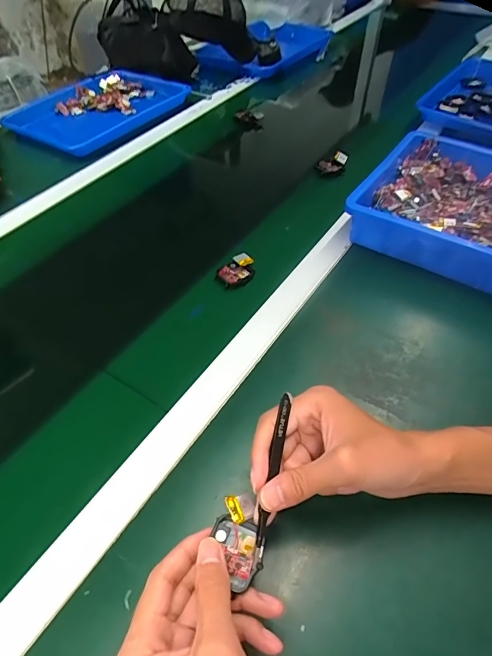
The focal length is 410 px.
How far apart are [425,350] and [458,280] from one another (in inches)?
4.69

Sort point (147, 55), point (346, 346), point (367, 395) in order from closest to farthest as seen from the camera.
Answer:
point (367, 395) < point (346, 346) < point (147, 55)

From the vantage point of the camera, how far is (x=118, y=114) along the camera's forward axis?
86.3cm

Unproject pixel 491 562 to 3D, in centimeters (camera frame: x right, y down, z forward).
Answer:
(19.0, 18.3, 31.0)

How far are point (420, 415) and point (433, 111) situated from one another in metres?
0.625

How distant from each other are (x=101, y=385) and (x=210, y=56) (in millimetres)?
878

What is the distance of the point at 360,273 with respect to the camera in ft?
1.764

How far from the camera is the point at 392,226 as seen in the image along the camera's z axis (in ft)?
1.643

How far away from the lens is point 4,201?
28.45 inches

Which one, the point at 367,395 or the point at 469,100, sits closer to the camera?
the point at 367,395

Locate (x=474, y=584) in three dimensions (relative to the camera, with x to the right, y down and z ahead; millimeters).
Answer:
(172, 193, 299)

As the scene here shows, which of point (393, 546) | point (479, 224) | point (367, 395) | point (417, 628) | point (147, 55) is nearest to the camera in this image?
point (417, 628)

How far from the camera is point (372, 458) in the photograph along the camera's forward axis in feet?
0.899

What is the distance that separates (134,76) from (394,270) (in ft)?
2.560

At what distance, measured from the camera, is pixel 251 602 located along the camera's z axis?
0.256 meters

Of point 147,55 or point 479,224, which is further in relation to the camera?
point 147,55

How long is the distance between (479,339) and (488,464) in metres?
0.209

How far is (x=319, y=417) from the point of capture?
30.1 cm

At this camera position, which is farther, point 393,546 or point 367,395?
point 367,395

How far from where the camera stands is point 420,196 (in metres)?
0.590

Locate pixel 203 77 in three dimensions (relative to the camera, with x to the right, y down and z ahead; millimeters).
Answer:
(-104, -615, 1026)

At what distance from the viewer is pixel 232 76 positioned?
0.986 meters
